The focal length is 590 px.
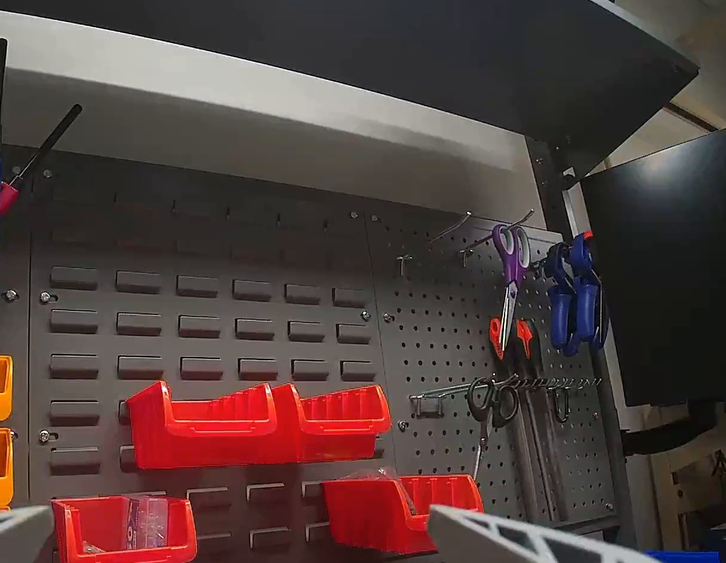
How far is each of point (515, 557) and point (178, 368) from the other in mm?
599

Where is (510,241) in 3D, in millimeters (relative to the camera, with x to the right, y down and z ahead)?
(218, -59, 902)

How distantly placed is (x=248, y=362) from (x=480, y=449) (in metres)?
0.378

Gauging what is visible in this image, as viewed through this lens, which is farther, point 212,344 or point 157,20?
point 157,20

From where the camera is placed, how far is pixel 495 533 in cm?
9.2

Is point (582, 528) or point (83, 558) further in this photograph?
point (582, 528)

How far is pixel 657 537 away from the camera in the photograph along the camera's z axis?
3.964ft

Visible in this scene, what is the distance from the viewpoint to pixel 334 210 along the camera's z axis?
849 millimetres

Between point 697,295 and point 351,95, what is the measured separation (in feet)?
2.156

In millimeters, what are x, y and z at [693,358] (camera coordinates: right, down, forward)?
(462, 100, 839)

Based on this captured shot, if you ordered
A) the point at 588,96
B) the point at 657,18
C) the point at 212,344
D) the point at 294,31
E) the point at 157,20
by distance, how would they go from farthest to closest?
the point at 657,18, the point at 588,96, the point at 294,31, the point at 157,20, the point at 212,344

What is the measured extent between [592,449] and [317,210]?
607 millimetres

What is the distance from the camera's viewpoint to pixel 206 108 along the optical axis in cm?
92.2

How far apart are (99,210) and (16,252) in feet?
0.365

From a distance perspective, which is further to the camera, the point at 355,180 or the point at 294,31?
the point at 355,180

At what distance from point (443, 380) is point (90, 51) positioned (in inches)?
28.40

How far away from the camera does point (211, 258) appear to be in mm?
711

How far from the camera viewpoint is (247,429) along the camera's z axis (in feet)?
1.615

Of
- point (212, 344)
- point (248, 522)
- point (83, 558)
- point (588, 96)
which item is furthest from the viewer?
point (588, 96)

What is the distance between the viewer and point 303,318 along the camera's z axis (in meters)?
0.758

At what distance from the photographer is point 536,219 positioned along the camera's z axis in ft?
4.172

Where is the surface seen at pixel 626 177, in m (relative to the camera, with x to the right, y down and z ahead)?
(0.394, -0.155, 0.924)

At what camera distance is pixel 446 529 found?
103mm
